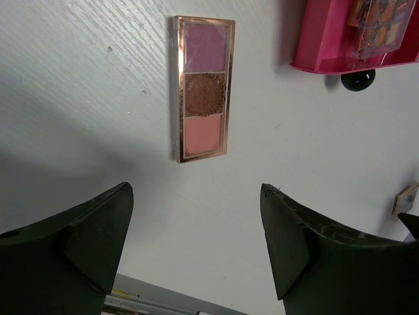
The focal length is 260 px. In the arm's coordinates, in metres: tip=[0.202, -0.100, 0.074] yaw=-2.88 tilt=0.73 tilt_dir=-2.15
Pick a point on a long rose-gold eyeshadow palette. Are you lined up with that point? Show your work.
Long rose-gold eyeshadow palette: pixel (203, 88)
Spot straight below the gripper: (152, 153)
Offset right in the image: about 0.041 m
Offset up in the image: about 0.046 m
Image right, in the arm's axes = (cos(yaw), sin(yaw)) = (cos(-2.88), sin(-2.88)) = (-0.966, -0.259)
Image up, in the arm's axes = (-sin(yaw), cos(yaw)) = (0.259, -0.966)
Move = offset right * image right + offset up * image up = 0.041 * (-0.966, -0.259) + 0.046 * (0.259, -0.966) = (-0.028, -0.055) m
Target = tip + move = (0.202, -0.100) + (-0.028, -0.055) = (0.174, -0.155) m
Length of the move = sqrt((-0.028)^2 + (-0.055)^2) = 0.062 m
Lined up (within 0.02 m)? 0.062 >= 0.02, so no
